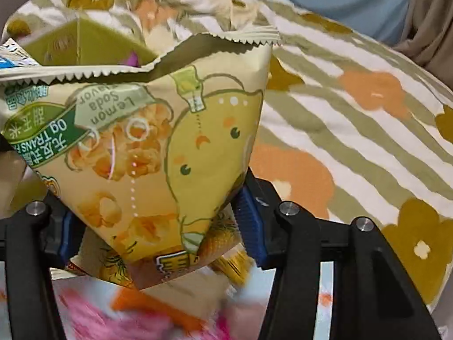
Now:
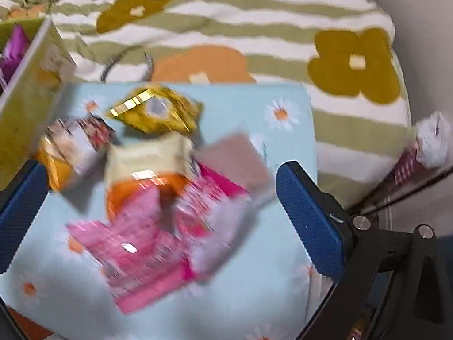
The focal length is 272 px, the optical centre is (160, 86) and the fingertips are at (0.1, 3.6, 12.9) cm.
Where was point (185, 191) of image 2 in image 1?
[189, 336]
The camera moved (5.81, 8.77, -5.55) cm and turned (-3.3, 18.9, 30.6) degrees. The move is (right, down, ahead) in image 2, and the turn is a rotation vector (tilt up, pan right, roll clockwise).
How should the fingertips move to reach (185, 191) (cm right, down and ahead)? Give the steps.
In image 1: (189, 336)
Lens distortion: too large to triangulate
Depth ~ 26.7 cm
Right of the camera ~ 2.6 cm
Down from the camera ~ 10.8 cm
Offset = (right, down, depth) - fingertips = (2.6, 10.8, 26.7) - (0.1, 3.6, 12.9) = (2.5, 7.2, 13.8) cm
Between the fingers? no
